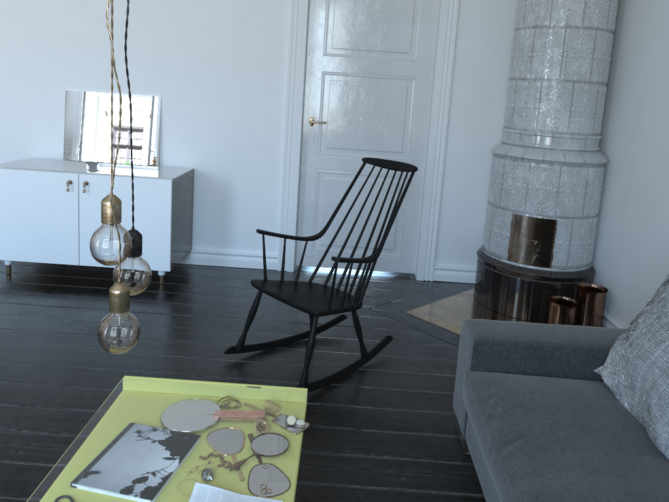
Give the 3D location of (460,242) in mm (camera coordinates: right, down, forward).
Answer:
(938, -66, 4313)

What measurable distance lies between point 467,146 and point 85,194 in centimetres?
263

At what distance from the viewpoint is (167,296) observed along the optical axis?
3727 millimetres

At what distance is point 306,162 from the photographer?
4226 millimetres

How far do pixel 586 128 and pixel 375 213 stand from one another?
1.57 m

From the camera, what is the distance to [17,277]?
153 inches

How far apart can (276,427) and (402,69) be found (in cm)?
793

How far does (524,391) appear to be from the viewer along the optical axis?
6.68 ft

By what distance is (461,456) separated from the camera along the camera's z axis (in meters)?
2.34

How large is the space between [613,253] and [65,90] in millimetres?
3870

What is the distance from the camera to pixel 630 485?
160cm

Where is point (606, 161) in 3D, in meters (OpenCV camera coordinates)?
(1.70, -0.55, 3.55)

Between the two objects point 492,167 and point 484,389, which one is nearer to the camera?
point 484,389

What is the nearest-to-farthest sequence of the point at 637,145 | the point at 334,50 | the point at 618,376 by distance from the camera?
the point at 618,376 < the point at 637,145 < the point at 334,50

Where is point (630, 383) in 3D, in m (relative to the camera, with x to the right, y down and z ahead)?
(0.94, 0.42, 1.90)

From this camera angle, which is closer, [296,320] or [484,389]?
[484,389]

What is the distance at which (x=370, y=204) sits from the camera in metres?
4.30

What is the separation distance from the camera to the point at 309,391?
2686mm

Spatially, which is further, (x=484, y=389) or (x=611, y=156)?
(x=611, y=156)

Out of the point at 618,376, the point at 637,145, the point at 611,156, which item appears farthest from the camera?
the point at 611,156

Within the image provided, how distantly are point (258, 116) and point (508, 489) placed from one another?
10.1ft

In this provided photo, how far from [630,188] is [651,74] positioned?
0.65m

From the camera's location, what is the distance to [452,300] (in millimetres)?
3988
